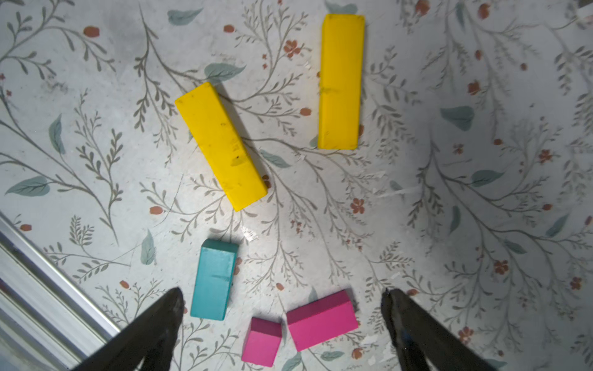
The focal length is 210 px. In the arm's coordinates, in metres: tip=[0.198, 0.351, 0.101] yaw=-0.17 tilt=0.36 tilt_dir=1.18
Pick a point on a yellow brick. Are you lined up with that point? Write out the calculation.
Yellow brick: at (200, 107)
Spot straight below the gripper: (281, 231)
Offset right in the image ≈ -0.061 m
Offset up in the image ≈ 0.095 m
Image right, in the arm's axes = (cos(yaw), sin(yaw)) = (cos(-0.17), sin(-0.17)) = (0.986, -0.169)
Image up, in the arm's axes = (-sin(yaw), cos(yaw)) = (0.169, 0.986)
Move = offset right × image right + offset up × image up = -0.061 × (0.986, -0.169) + 0.095 × (0.169, 0.986) = (-0.044, 0.104) m
Target = tip + move = (0.198, 0.351) + (-0.044, 0.104) = (0.154, 0.455) m
Length of the move = √((-0.044)² + 0.104²) = 0.113 m
Lined up (within 0.02 m)? 0.113 ≥ 0.02, so no
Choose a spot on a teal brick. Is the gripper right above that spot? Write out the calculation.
Teal brick: at (219, 253)
Spot straight below the gripper: (281, 231)
Offset right in the image ≈ -0.052 m
Offset up in the image ≈ -0.012 m
Image right, in the arm's axes = (cos(yaw), sin(yaw)) = (cos(-0.17), sin(-0.17)) = (0.986, -0.169)
Image up, in the arm's axes = (-sin(yaw), cos(yaw)) = (0.169, 0.986)
Move = offset right × image right + offset up × image up = -0.052 × (0.986, -0.169) + (-0.012) × (0.169, 0.986) = (-0.053, -0.003) m
Target = tip + move = (0.198, 0.351) + (-0.053, -0.003) = (0.145, 0.348) m
Length of the move = √((-0.053)² + (-0.003)²) = 0.053 m
Lined up (within 0.02 m)? 0.053 ≥ 0.02, so no
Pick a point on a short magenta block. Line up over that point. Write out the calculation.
Short magenta block: at (322, 320)
Spot straight below the gripper: (281, 231)
Offset right in the image ≈ 0.037 m
Offset up in the image ≈ -0.074 m
Image right, in the arm's axes = (cos(yaw), sin(yaw)) = (cos(-0.17), sin(-0.17)) = (0.986, -0.169)
Image up, in the arm's axes = (-sin(yaw), cos(yaw)) = (0.169, 0.986)
Move = offset right × image right + offset up × image up = 0.037 × (0.986, -0.169) + (-0.074) × (0.169, 0.986) = (0.024, -0.079) m
Target = tip + move = (0.198, 0.351) + (0.024, -0.079) = (0.222, 0.272) m
Length of the move = √(0.024² + (-0.079)²) = 0.083 m
Lined up to begin with (within 0.02 m)? 0.083 ≥ 0.02, so no
